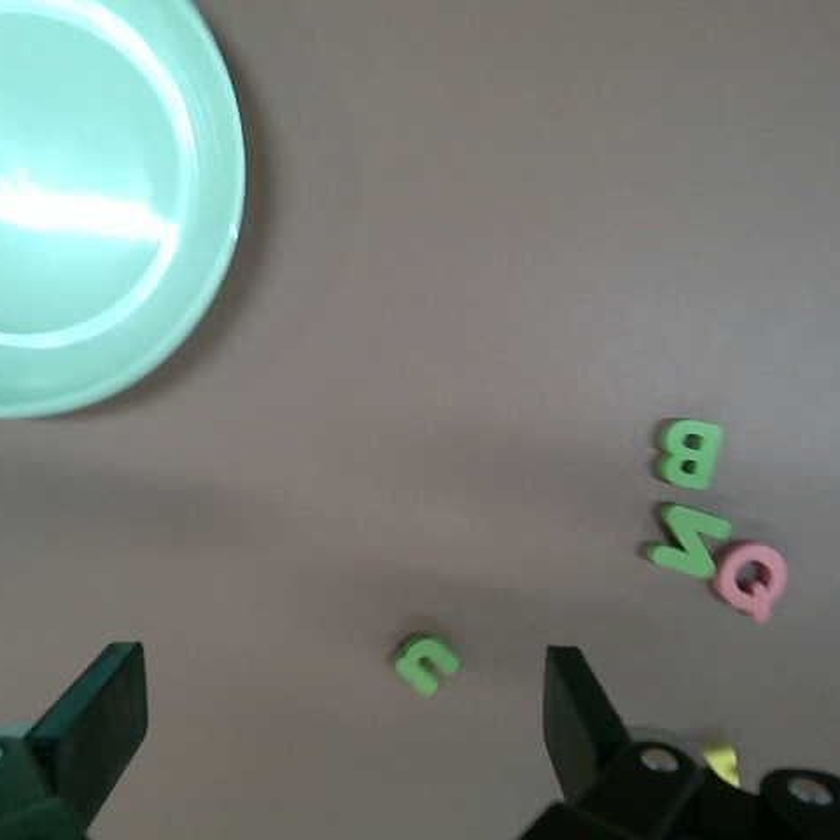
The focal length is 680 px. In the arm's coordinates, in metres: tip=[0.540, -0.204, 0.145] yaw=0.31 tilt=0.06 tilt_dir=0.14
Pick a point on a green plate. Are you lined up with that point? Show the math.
Green plate: pixel (34, 174)
Where the gripper would land: (345, 529)
Gap right in the picture ≈ -0.127 m
Gap up in the picture ≈ 0.159 m
Picture right, in the arm's axes = (cos(yaw), sin(yaw)) = (cos(0.31), sin(0.31)) = (0.952, 0.305)
Picture up, in the arm's axes = (-sin(yaw), cos(yaw)) = (-0.305, 0.952)
Move = gap right × picture right + gap up × picture up = -0.127 × (0.952, 0.305) + 0.159 × (-0.305, 0.952) = (-0.169, 0.113) m
Goal = tip + move = (0.540, -0.204) + (-0.169, 0.113) = (0.371, -0.091) m
Length of the move = √((-0.169)² + 0.113²) = 0.203 m
Lined up (within 0.02 m)? 0.203 ≥ 0.02, so no
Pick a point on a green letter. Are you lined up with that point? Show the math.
Green letter: pixel (690, 441)
Where the gripper would land: (345, 529)
Gap right in the picture ≈ 0.164 m
Gap up in the picture ≈ 0.037 m
Picture right, in the arm's axes = (cos(yaw), sin(yaw)) = (cos(0.31), sin(0.31)) = (0.952, 0.305)
Picture up, in the arm's axes = (-sin(yaw), cos(yaw)) = (-0.305, 0.952)
Move = gap right × picture right + gap up × picture up = 0.164 × (0.952, 0.305) + 0.037 × (-0.305, 0.952) = (0.145, 0.085) m
Goal = tip + move = (0.540, -0.204) + (0.145, 0.085) = (0.685, -0.119) m
Length of the move = √(0.145² + 0.085²) = 0.168 m
Lined up (within 0.02 m)? 0.168 ≥ 0.02, so no
